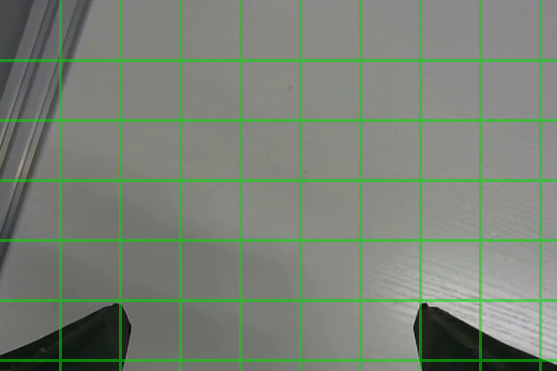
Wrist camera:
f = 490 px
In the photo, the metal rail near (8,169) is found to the left of the gripper.
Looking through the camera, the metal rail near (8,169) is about 31.0 cm away.
